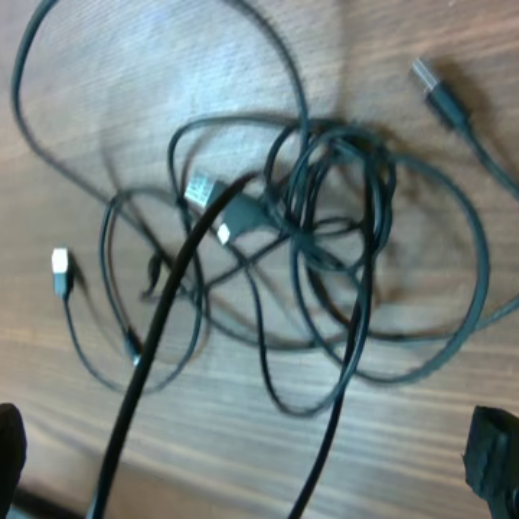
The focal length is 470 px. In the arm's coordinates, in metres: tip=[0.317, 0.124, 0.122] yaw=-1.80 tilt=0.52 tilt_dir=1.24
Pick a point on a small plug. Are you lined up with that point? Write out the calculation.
Small plug: pixel (64, 273)
Where the gripper would land: (409, 240)
Gap right in the image ≈ -0.238 m
Gap up in the image ≈ -0.068 m
Image right, in the arm's axes = (cos(yaw), sin(yaw)) = (cos(-1.80), sin(-1.80)) = (-0.227, -0.974)
Image up, in the arm's axes = (-sin(yaw), cos(yaw)) = (0.974, -0.227)
Move = gap right * image right + gap up * image up = -0.238 * (-0.227, -0.974) + (-0.068) * (0.974, -0.227) = (-0.012, 0.247) m
New position = tip + move = (0.317, 0.124) + (-0.012, 0.247) = (0.305, 0.371) m
Length of the move = sqrt((-0.012)^2 + 0.247^2) = 0.247 m
Lined up (within 0.02 m)? 0.247 >= 0.02, so no
